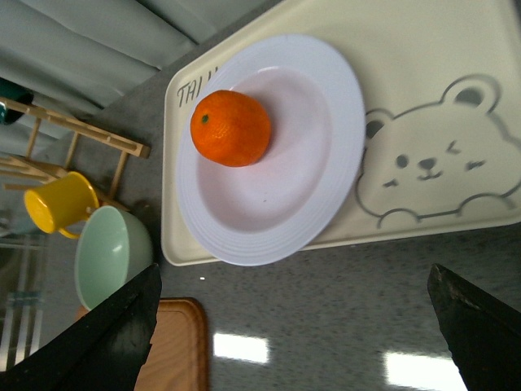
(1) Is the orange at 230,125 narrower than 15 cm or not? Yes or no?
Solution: yes
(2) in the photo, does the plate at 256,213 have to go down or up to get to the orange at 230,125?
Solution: up
